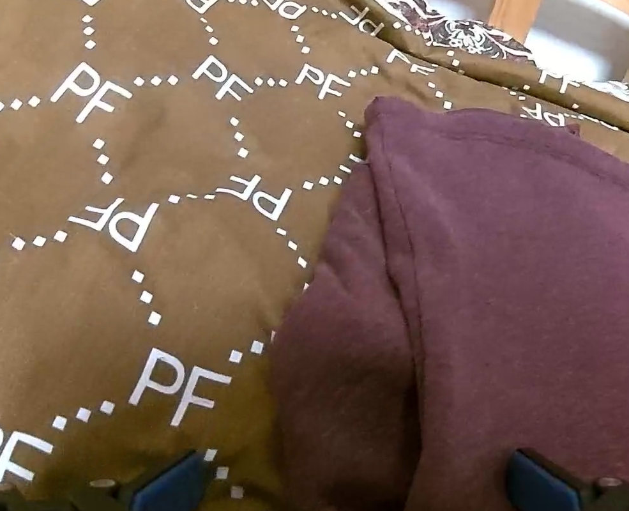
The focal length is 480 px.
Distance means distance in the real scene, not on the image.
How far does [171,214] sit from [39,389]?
9.0cm

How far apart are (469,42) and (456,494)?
0.39 metres

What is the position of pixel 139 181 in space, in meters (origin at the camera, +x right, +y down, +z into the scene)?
(-0.076, -0.034, 0.197)

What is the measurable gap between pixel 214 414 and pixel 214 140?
133 millimetres

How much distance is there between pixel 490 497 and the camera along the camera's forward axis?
4.80 inches

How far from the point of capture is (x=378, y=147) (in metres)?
0.24

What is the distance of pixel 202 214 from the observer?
0.659 ft

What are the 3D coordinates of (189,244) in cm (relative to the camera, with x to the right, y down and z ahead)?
(-5.1, -0.6, 19.0)

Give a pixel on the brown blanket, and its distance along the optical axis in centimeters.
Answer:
[83,204], 17.8 centimeters

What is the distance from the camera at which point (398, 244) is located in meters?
0.20

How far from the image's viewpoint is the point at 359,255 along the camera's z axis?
0.645ft

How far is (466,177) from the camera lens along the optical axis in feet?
0.74

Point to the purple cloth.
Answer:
[606,306]

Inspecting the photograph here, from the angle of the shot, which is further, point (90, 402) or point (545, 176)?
point (545, 176)

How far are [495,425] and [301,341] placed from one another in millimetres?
73

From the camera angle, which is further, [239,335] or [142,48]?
[142,48]

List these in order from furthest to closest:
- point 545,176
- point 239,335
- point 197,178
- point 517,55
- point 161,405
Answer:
point 517,55
point 545,176
point 197,178
point 239,335
point 161,405

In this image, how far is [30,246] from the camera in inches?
6.11

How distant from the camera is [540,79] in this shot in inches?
11.85
